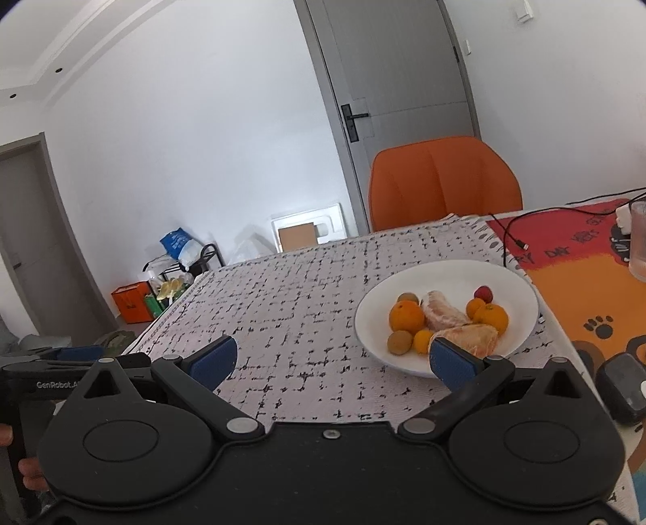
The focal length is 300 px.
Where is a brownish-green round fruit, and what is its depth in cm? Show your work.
Location: (400, 342)
Endpoints: (386, 343), (412, 343)
Size in the image = 412 - 386 = 26 px
Physical size ≈ 2.6 cm
Distance from the camera = focal length * physical size / size in the image = 300 * 2.6 / 26 = 30.0 cm
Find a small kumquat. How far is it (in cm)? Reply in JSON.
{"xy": [422, 341], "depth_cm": 29.0}
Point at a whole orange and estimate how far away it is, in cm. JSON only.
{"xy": [407, 317], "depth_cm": 31.6}
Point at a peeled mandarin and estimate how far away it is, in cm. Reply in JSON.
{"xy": [468, 339], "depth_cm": 25.7}
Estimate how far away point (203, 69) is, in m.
1.546
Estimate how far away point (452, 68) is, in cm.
141.0
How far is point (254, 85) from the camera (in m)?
1.590
